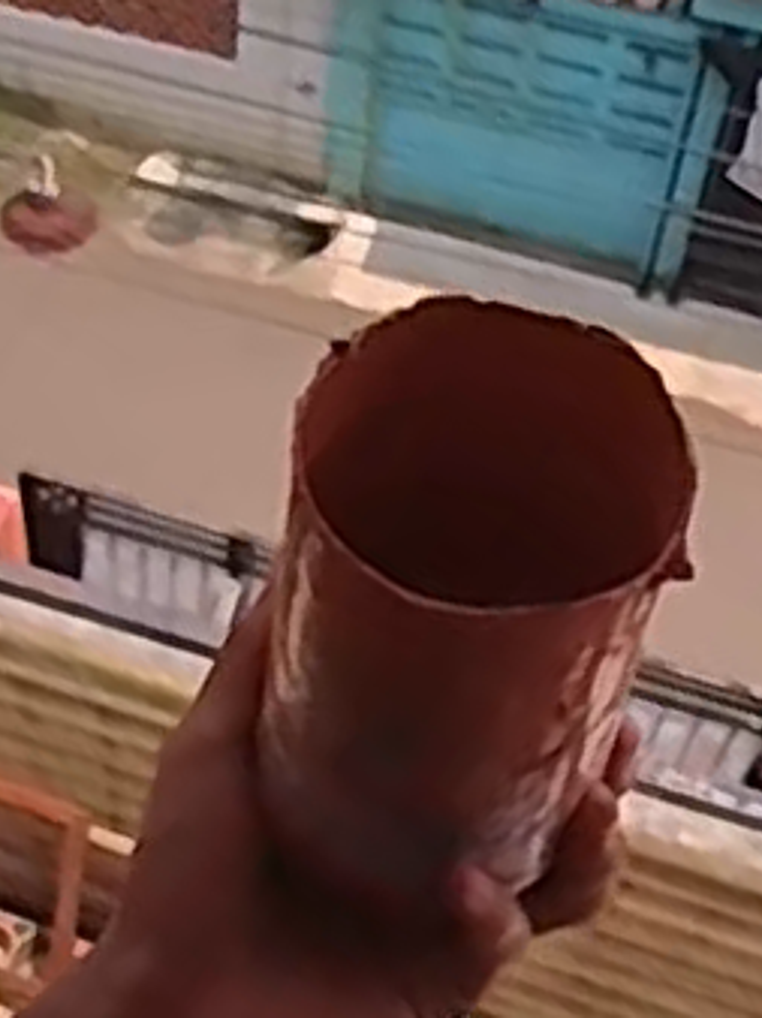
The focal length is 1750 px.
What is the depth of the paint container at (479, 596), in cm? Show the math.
Opposite edges: (436, 298), (436, 898)
Actual span ≈ 13.5 cm
Span in the image = 898 - 298 = 600 px
Distance = focal length * actual span / span in the image = 1750 * 13.5 / 600 = 39.4 cm
